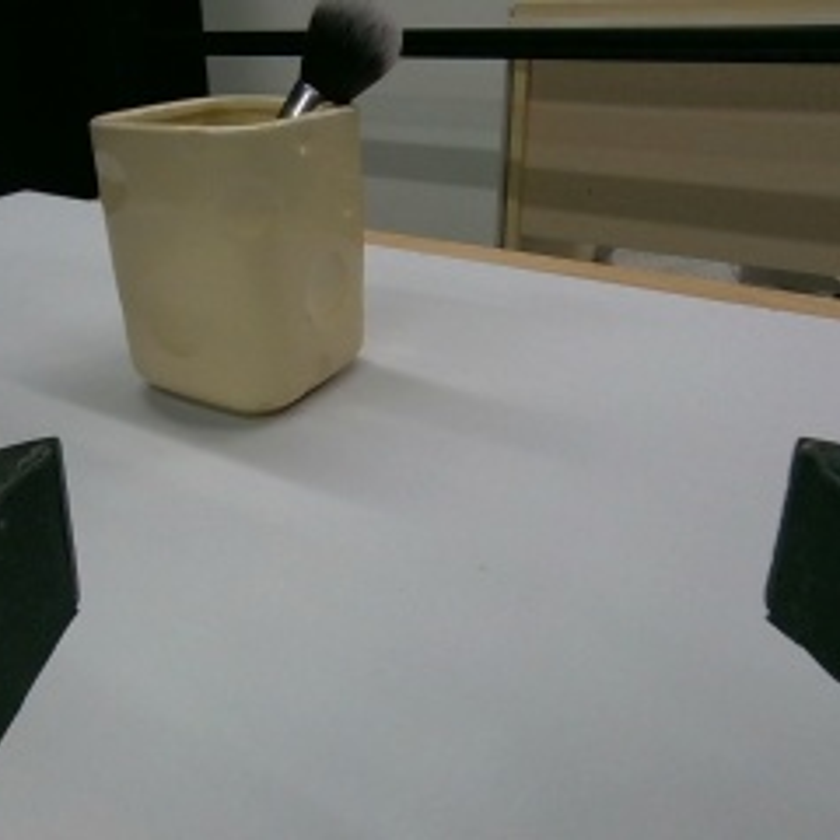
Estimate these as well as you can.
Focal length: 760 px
To drag the cup away from the centre of the photo, which way should it be pulled, right or left? -> Left.
If the cup were shoved to the left across the picture, would it head toward the edge or the middle? -> The edge.
